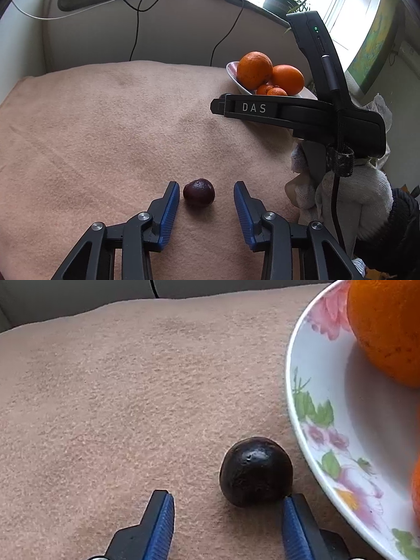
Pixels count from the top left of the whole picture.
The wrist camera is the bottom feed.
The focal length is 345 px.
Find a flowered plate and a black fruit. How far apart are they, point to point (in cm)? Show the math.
Flowered plate: at (312, 420), depth ≈ 11.6 cm
Black fruit: at (256, 471), depth ≈ 12.1 cm
Gap across the image ≈ 2.6 cm
Depth gap = 12.1 − 11.6 = 0.5 cm
Straight-line distance = √(gap across the image² + depth gap²) = √(2.6² + 0.5²) = 2.6 cm
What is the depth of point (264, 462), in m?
0.12
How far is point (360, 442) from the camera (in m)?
0.12
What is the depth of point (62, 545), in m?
0.14
